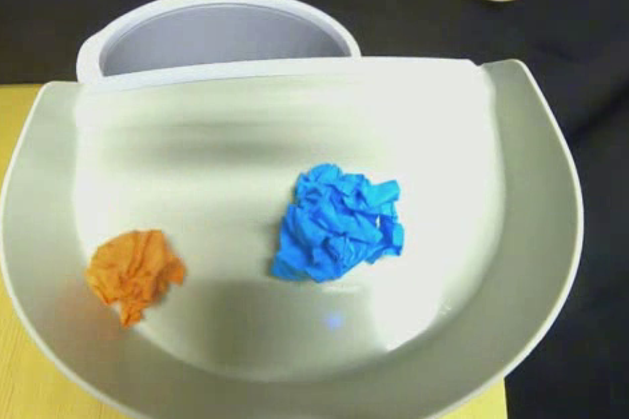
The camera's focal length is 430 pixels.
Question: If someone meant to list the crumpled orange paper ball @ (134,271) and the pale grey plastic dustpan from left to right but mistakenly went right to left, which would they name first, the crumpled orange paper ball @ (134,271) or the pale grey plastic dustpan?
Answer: The pale grey plastic dustpan

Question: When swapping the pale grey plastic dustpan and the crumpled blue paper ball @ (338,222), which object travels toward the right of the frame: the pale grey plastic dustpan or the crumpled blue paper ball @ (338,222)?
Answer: The crumpled blue paper ball

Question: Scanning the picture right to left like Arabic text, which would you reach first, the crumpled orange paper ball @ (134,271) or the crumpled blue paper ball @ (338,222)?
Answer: The crumpled blue paper ball

